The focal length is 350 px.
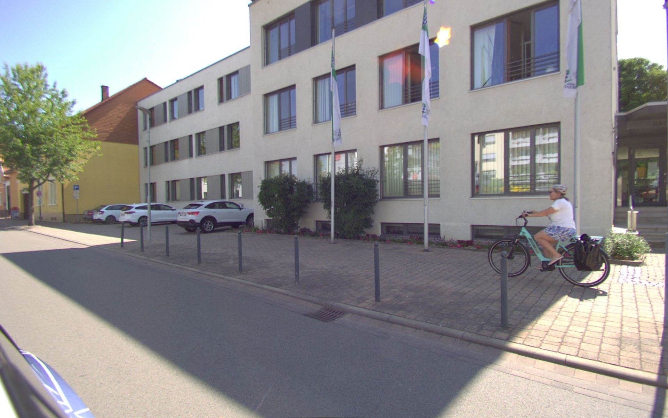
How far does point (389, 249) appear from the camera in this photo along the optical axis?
10.0 m

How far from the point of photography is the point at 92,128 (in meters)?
30.4

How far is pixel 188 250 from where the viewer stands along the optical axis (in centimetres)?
1118

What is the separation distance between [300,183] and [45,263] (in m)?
9.16

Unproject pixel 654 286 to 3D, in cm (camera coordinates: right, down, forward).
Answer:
(527, 124, 561)

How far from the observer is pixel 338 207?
12.0 meters

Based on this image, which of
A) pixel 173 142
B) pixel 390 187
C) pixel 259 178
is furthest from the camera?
pixel 173 142

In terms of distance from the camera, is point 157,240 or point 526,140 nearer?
point 526,140

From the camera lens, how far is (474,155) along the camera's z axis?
35.7 feet

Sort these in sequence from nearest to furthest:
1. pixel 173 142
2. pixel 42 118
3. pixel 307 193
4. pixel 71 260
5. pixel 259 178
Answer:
1. pixel 71 260
2. pixel 307 193
3. pixel 259 178
4. pixel 42 118
5. pixel 173 142

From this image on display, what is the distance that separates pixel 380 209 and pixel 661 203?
36.6 ft

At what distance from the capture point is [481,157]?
13.0 meters

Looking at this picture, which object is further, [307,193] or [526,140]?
[307,193]

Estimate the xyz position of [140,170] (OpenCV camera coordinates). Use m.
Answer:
(-17.87, -3.39, 32.94)

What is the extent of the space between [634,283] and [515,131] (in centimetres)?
590

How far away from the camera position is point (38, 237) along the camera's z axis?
18.1 m

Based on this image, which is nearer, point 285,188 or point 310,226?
point 285,188

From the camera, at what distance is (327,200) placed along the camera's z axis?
1256 centimetres

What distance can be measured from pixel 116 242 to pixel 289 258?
9.12 meters

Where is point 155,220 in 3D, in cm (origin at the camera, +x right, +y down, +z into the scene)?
(-1158, 83, 2315)

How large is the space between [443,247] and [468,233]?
62.0 inches

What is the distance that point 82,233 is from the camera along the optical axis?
19.7 meters

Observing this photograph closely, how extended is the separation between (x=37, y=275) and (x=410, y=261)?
8415mm
